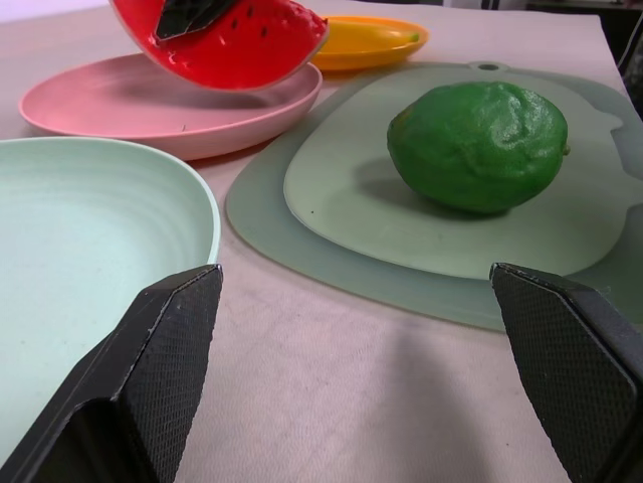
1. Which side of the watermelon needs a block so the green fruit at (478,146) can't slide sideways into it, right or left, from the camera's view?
right
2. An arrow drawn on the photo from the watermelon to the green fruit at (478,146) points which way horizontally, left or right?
right
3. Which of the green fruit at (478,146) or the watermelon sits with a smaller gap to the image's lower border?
the green fruit
